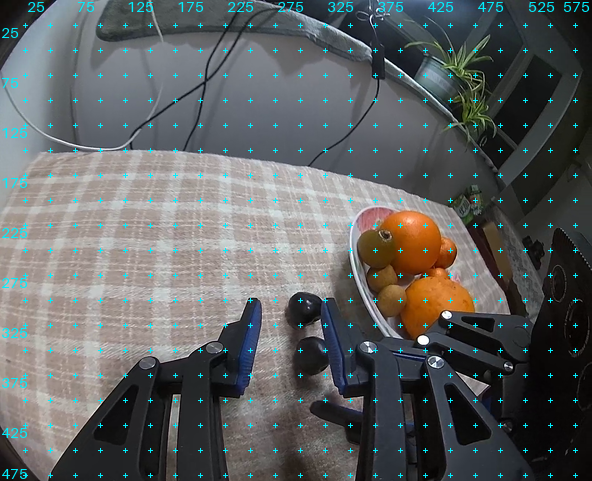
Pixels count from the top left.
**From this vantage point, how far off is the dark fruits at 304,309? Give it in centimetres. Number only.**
14.5

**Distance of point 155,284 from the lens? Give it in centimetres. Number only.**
13.0

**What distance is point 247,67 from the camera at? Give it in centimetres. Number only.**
26.3

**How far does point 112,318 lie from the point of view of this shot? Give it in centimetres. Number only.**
10.4

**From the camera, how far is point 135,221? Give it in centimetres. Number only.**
14.7

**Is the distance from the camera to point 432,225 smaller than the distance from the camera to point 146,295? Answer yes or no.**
No.

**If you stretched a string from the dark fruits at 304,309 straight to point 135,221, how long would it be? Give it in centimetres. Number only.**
14.3

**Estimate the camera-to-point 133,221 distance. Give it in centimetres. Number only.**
14.6

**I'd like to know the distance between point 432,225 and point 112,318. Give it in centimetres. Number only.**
27.2

